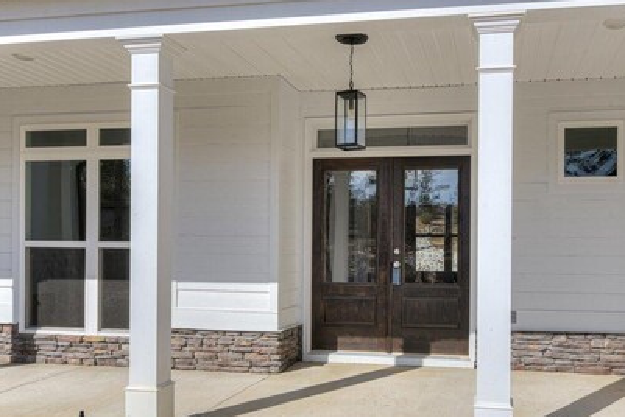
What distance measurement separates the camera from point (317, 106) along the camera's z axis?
7327 mm

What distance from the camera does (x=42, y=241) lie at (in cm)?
731

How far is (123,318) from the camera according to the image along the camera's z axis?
7.08m

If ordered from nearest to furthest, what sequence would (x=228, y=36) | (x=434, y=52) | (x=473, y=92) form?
(x=228, y=36)
(x=434, y=52)
(x=473, y=92)

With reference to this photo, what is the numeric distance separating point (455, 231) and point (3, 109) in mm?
4899

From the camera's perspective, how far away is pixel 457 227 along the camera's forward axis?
7.12 metres

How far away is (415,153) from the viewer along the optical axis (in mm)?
7160

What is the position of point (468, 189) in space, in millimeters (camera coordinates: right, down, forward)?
(1555, -194, 7076)

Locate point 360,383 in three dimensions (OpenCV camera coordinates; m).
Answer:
(0.42, 1.54, 6.19)

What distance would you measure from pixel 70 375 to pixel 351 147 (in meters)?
3.36

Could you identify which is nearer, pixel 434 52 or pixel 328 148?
pixel 434 52

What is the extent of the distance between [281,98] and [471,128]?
6.30 ft

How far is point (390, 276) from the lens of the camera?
7.19 metres

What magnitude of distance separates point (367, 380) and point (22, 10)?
4.12 m

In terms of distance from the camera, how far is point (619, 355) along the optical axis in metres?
6.55

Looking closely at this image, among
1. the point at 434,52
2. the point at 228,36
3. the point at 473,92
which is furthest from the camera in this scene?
the point at 473,92

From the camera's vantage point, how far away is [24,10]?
4.82 metres

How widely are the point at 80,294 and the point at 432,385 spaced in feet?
12.0

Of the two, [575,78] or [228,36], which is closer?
[228,36]

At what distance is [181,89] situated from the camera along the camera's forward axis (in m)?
6.99

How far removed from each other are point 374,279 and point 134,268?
318 centimetres

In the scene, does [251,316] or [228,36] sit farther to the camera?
[251,316]

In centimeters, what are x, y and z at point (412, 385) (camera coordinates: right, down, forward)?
(87, 154, 614)
